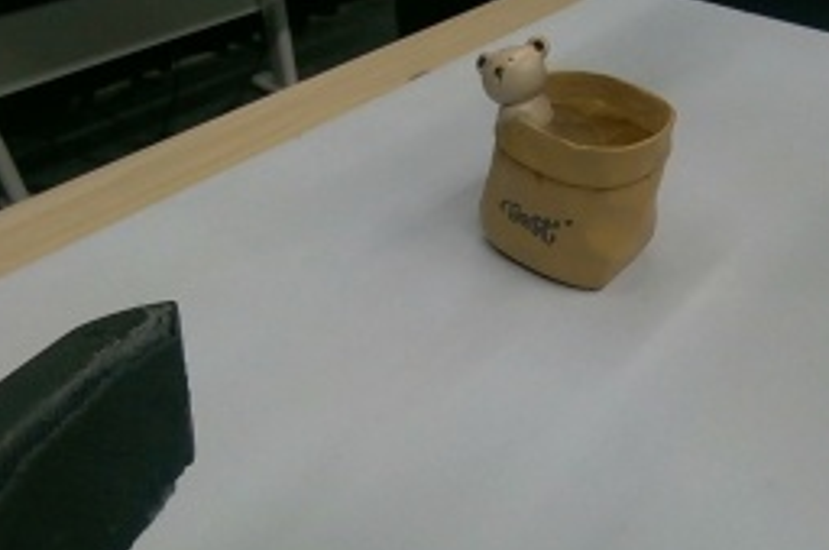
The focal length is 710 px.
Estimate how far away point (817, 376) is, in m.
0.296
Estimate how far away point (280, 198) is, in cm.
39.3
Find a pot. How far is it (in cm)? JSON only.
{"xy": [578, 192], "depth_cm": 29.8}
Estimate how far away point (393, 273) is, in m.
0.345
